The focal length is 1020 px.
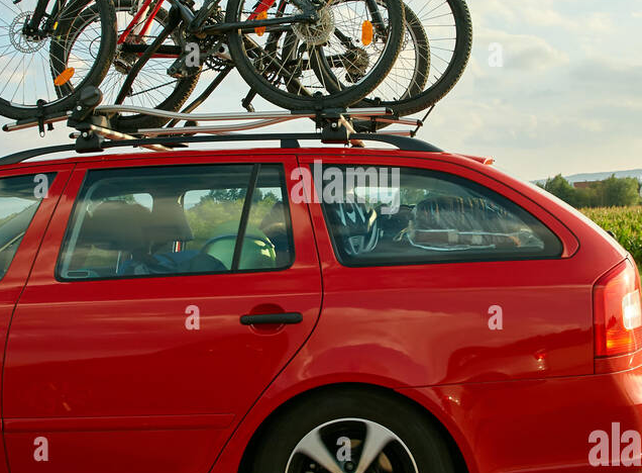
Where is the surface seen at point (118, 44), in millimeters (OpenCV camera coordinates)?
(-1184, -1120, 6024)

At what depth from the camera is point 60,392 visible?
394 centimetres

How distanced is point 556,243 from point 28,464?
7.28 ft

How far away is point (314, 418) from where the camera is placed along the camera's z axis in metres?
3.84

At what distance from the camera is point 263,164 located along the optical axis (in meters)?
4.31

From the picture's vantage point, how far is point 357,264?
400 centimetres

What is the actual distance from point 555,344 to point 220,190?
1.51m

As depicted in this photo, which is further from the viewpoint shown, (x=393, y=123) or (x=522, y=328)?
(x=393, y=123)

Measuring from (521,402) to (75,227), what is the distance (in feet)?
6.31

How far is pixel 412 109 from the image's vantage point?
5.27 meters

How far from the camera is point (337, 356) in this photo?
3.83 m

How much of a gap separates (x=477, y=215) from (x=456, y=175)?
0.20 m

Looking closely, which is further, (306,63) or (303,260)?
(306,63)

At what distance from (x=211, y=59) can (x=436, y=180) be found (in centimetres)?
219

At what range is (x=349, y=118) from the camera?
4.89 meters

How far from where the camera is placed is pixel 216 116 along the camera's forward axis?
184 inches

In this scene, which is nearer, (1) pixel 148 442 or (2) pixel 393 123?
(1) pixel 148 442

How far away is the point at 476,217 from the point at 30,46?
3.09 meters

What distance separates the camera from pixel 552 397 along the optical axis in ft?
12.6

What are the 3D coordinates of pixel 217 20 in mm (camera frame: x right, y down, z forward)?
(-583, -1216, 5790)

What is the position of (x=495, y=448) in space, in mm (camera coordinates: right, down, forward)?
(655, 795, 3839)
